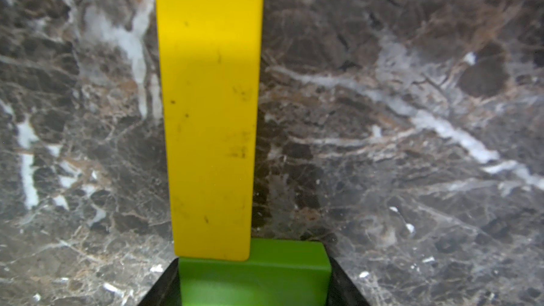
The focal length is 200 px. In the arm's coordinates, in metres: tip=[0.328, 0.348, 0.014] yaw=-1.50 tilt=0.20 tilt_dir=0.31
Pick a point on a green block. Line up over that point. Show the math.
Green block: pixel (270, 288)
Going straight down, the gripper lands at: (252, 263)
Error right in the image ≈ 0.008 m
Error up in the image ≈ 0.003 m
Image right, in the arm's axes = (cos(yaw), sin(yaw)) = (cos(-1.50), sin(-1.50)) = (0.071, -0.997)
Image up, in the arm's axes = (-sin(yaw), cos(yaw)) = (0.997, 0.071)
Move = error right × image right + error up × image up = 0.008 × (0.071, -0.997) + 0.003 × (0.997, 0.071) = (0.004, -0.008) m
Goal = tip + move = (0.328, 0.348) + (0.004, -0.008) = (0.332, 0.340) m
Distance to move = √(0.004² + (-0.008)²) = 0.009 m
Lined up before moving (within 0.02 m)? 0.009 < 0.02, so yes
